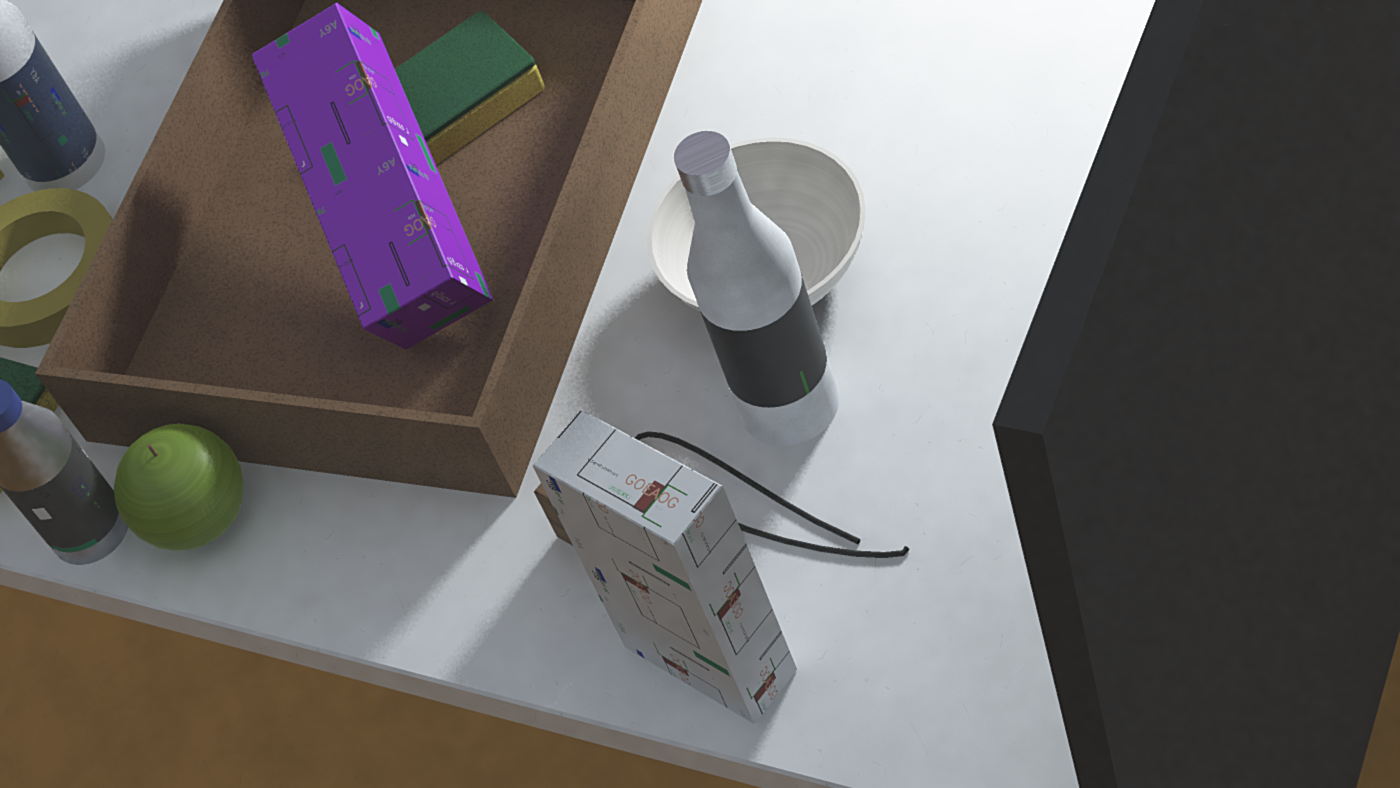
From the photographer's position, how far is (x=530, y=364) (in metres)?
1.499

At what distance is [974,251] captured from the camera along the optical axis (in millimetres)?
1528

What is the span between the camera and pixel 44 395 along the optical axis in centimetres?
160.9

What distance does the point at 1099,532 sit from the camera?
1059 millimetres

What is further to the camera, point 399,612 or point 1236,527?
point 399,612

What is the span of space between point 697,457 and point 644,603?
0.567 feet

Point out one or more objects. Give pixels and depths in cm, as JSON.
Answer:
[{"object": "box", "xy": [371, 178], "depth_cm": 154.6}]

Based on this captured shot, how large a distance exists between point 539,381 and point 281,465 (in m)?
0.173

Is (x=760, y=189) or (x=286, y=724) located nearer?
(x=760, y=189)

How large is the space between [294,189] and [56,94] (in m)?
0.171

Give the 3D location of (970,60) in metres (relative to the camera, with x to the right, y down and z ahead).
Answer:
(0.173, -0.214, 1.617)

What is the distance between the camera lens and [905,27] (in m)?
1.647

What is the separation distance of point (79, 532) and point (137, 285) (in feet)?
0.613

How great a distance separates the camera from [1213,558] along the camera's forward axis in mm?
1294

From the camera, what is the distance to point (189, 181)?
65.81 inches

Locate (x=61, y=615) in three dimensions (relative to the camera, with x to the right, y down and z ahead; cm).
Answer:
(-60.4, 20.9, 238.9)

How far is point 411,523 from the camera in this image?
1507 mm

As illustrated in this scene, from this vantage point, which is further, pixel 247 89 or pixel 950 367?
pixel 247 89
